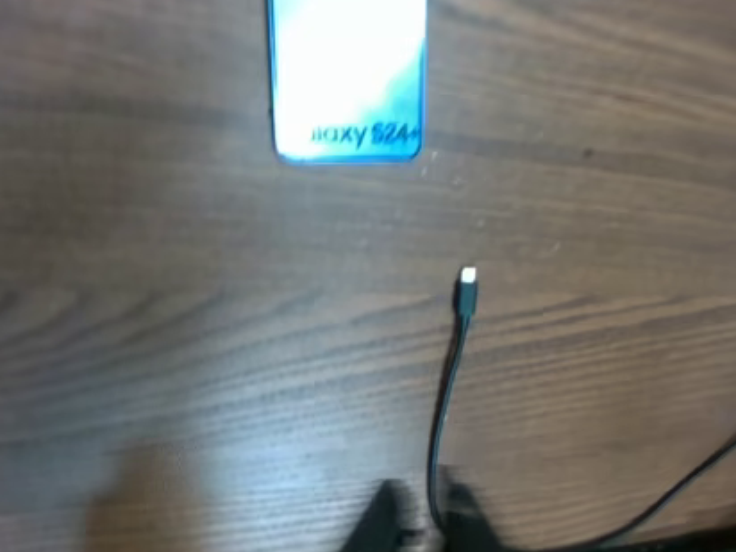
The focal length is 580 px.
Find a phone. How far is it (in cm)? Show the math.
Pixel: (347, 24)
Edge pixels: (272, 71), (424, 71)
Apparent span = 424 - 272 = 152 px
Actual span: about 7.4 cm
Depth = focal length * actual span / apparent span = 580 * 7.4 / 152 = 28.2 cm
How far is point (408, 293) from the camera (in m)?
0.335
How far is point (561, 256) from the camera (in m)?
0.360
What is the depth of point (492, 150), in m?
0.326
